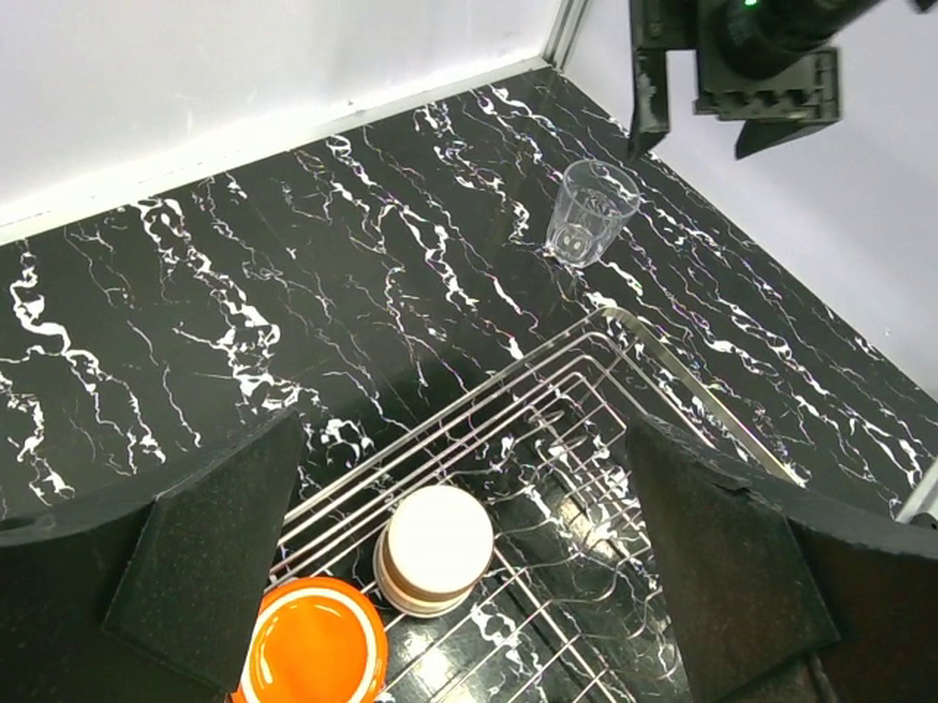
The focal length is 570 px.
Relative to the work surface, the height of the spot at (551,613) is 0.0cm.
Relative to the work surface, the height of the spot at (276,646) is 11.5cm.
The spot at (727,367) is 0.0cm above the work surface.
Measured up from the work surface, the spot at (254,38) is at 11.1cm.
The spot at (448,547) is 11.4cm above the work surface.
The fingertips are 32.9cm off the work surface.
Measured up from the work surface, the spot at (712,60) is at 29.7cm.
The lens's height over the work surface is 46.5cm.
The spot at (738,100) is 28.4cm above the work surface.
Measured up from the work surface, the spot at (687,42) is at 29.3cm.
